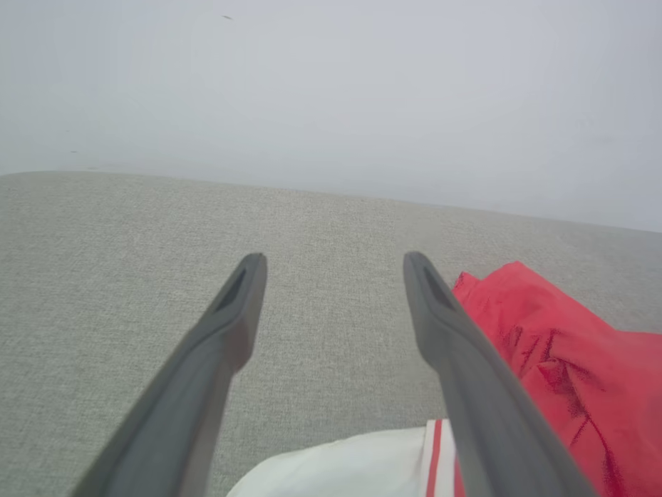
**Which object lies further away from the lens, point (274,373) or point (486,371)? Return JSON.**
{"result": "point (274,373)"}

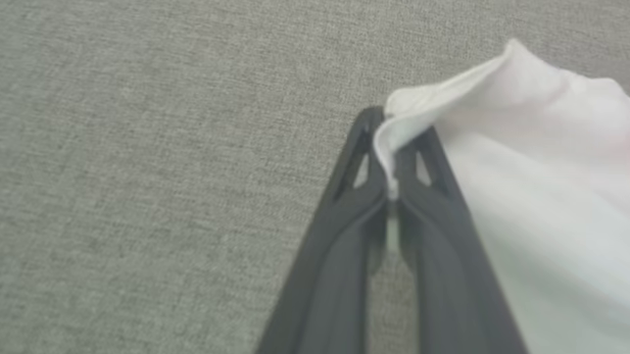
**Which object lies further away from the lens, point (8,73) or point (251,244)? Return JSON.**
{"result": "point (8,73)"}

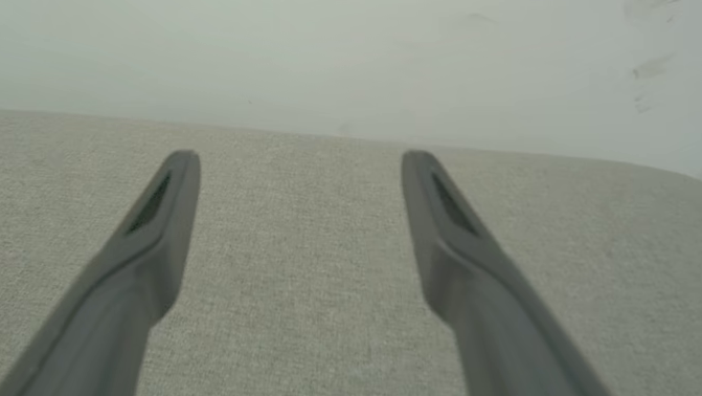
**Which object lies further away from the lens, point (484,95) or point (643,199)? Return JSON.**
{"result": "point (484,95)"}

